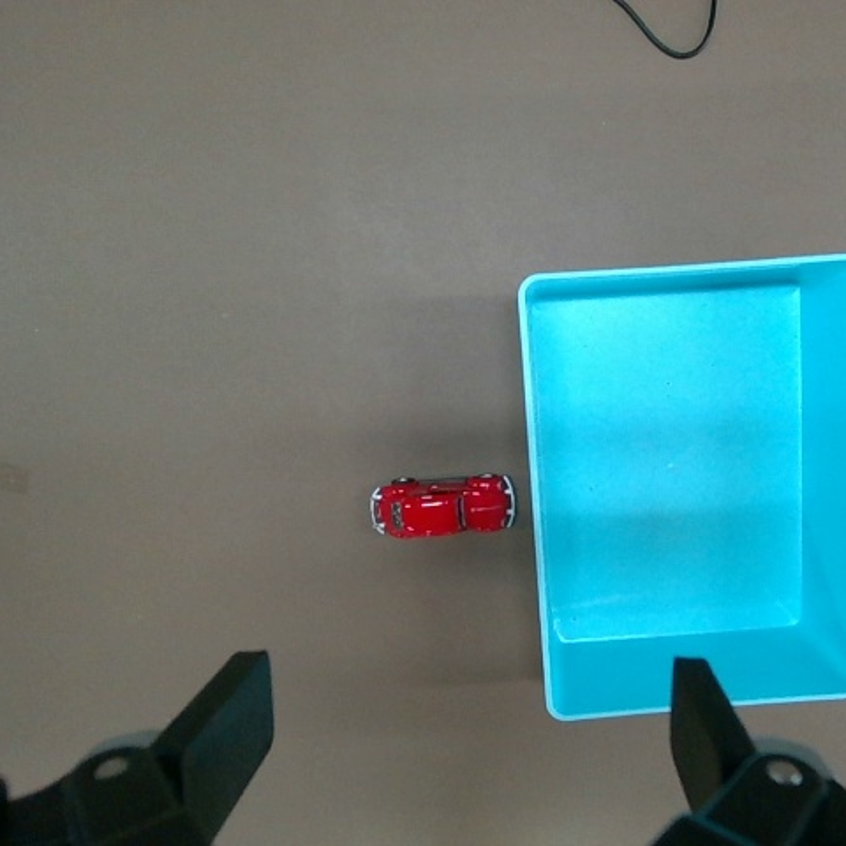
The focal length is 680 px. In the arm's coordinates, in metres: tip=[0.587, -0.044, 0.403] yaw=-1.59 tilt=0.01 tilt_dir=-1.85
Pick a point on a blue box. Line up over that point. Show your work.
Blue box: at (704, 395)
Where the gripper would land: (500, 440)
Error right in the picture ~ 0.168 m
Error up in the picture ~ 0.035 m
Picture right, in the arm's axes = (cos(yaw), sin(yaw)) = (cos(-1.59), sin(-1.59)) = (-0.019, -1.000)
Picture up, in the arm's axes = (-sin(yaw), cos(yaw)) = (1.000, -0.019)
Move = error right * picture right + error up * picture up = 0.168 * (-0.019, -1.000) + 0.035 * (1.000, -0.019) = (0.032, -0.169) m
Goal = tip + move = (0.587, -0.044) + (0.032, -0.169) = (0.619, -0.213) m
Distance to move = sqrt(0.032**2 + (-0.169)**2) = 0.172 m
Lined up before the move (within 0.02 m)? 0.172 >= 0.02, so no
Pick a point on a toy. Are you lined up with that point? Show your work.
Toy: at (469, 503)
Where the gripper would land: (500, 440)
Error right in the picture ~ -0.024 m
Error up in the picture ~ -0.045 m
Picture right, in the arm's axes = (cos(yaw), sin(yaw)) = (cos(-1.59), sin(-1.59)) = (-0.019, -1.000)
Picture up, in the arm's axes = (-sin(yaw), cos(yaw)) = (1.000, -0.019)
Move = error right * picture right + error up * picture up = -0.024 * (-0.019, -1.000) + (-0.045) * (1.000, -0.019) = (-0.045, 0.025) m
Goal = tip + move = (0.587, -0.044) + (-0.045, 0.025) = (0.542, -0.019) m
Distance to move = sqrt((-0.045)**2 + 0.025**2) = 0.051 m
Lined up (within 0.02 m)? 0.051 >= 0.02, so no
